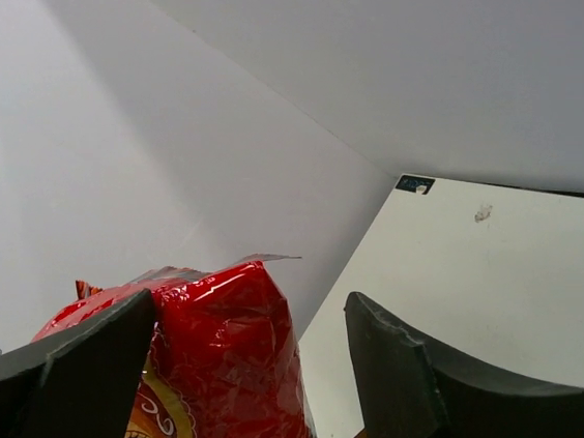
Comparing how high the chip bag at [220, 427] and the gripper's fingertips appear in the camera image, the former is lower.
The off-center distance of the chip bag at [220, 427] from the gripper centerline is 1.1 cm left.
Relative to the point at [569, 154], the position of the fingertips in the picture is lower.
